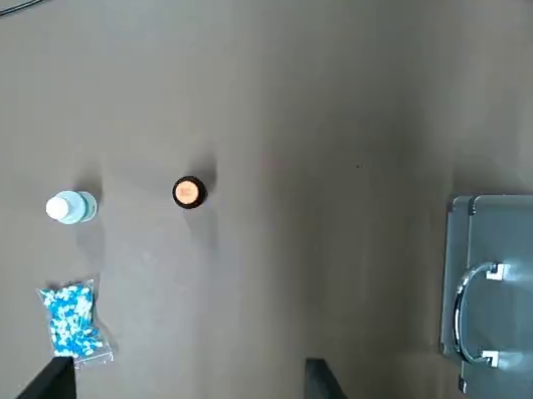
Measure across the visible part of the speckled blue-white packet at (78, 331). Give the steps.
Real size: about 13.1 cm
Endpoints: (66, 286), (87, 363)
Apparent size = sqrt((87 - 66)^2 + (363 - 286)^2) = 80 px
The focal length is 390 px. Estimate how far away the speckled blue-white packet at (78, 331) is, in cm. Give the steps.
Distance = focal length * real size / apparent size = 390 * 13.1 / 80 = 63.9 cm
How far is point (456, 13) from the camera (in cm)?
56.4
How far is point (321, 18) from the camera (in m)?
0.57
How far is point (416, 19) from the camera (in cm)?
56.6
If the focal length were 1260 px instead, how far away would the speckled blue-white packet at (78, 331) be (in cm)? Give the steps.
Distance = focal length * real size / apparent size = 1260 * 13.1 / 80 = 206.3 cm
